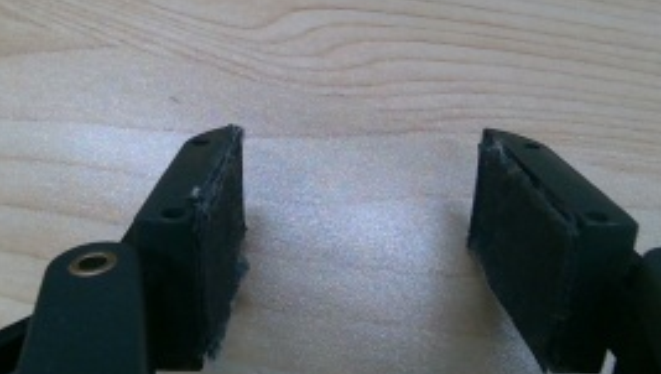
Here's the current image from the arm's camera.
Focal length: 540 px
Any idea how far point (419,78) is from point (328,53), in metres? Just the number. 0.023
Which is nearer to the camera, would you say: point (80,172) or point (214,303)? point (214,303)
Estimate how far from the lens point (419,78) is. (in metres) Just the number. 0.128
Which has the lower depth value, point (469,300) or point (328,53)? point (469,300)
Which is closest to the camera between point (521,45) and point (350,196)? point (350,196)
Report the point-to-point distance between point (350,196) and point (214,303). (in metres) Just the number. 0.046
